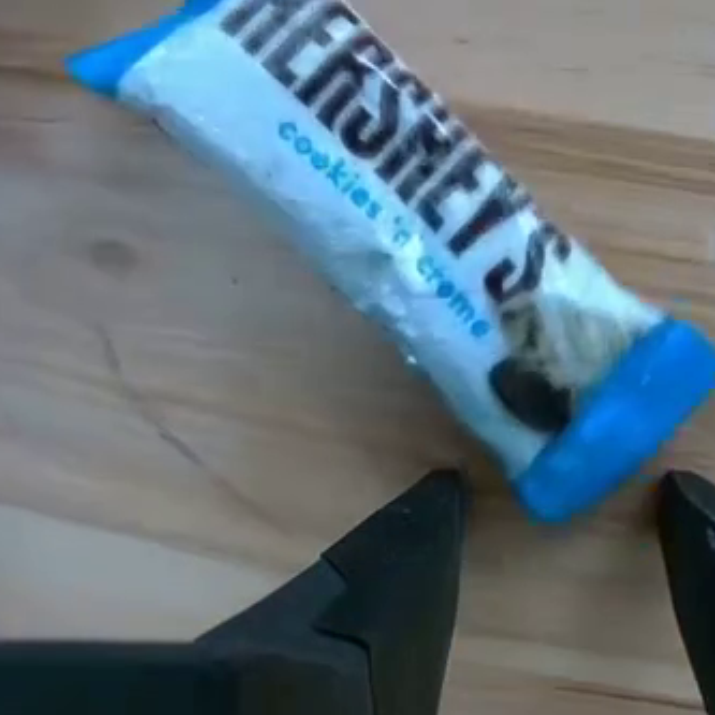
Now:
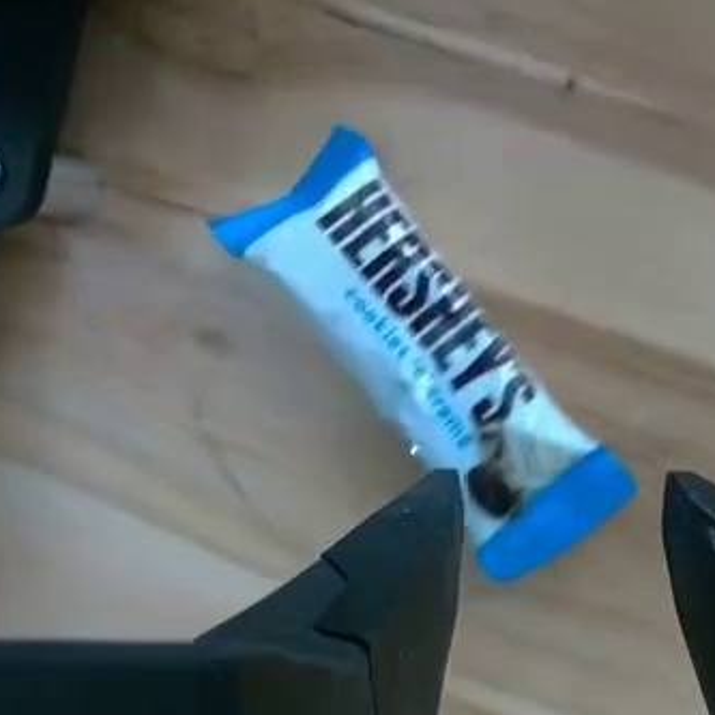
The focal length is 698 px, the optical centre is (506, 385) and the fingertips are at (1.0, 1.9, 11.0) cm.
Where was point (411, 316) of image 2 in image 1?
[378, 155]
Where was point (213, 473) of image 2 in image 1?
[152, 440]
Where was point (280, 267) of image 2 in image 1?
[174, 99]
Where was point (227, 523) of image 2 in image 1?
[187, 505]
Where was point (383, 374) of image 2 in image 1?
[351, 243]
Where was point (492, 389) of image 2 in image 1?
[510, 248]
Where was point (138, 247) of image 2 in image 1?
out of view
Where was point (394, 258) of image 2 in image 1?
[340, 71]
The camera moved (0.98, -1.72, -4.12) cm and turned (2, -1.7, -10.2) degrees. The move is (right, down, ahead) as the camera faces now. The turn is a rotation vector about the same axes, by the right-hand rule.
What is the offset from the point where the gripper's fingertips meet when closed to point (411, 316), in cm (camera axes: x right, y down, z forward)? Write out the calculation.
In image 1: (378, 155)
Lens distortion: small
Without the rotation = (378, 155) rotated by (-2, 1.7, 10.2) degrees = (440, 166)
Parallax in y = 166 − 316 = -150 px
Pixels from centre = 166 − 385 = -219 px
Depth = (focal length × move down − pixels from centre × move ahead) / parallax = (698 × (-1.72) − (-219) × (-4.12)) / (-150) = (-1200.56 − 902.28) / (-150) = -2102.84 / (-150) = 14.0 cm
Right of the camera = (x − centre x) × depth / focal length = (411 − 506) × 14.0 / 698 = -1.9 cm
Down from the camera = (y − centre y) × depth / focal length = (316 − 385) × 14.0 / 698 = -1.4 cm
From the fingertips = (right, down, depth) − fingertips = (-1.9, -1.4, 14.0) − (1.0, 1.9, 11.0) = (-2.9, -3.3, 3.0) cm
Would closing now pinch that exact spot? no
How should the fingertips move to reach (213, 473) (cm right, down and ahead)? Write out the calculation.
In image 1: (152, 440)
Lens distortion: small
Without the rotation = (152, 440) rotated by (-2, 1.7, 10.2) degrees = (171, 402)
Parallax in y = 402 − 473 = -71 px
Pixels from centre = 402 − 385 = 17 px
Depth = (focal length × move down − pixels from centre × move ahead) / parallax = (698 × (-1.72) − 17 × (-4.12)) / (-71) = (-1200.56 − (-70.04)) / (-71) = -1130.52 / (-71) = 15.9 cm
Right of the camera = (x − centre x) × depth / focal length = (213 − 506) × 15.9 / 698 = -6.7 cm
Down from the camera = (y − centre y) × depth / focal length = (473 − 385) × 15.9 / 698 = 2.0 cm
From the fingertips = (right, down, depth) − fingertips = (-6.7, 2.0, 15.9) − (1.0, 1.9, 11.0) = (-7.7, 0.1, 4.9) cm
Would closing now pinch that exact spot? no
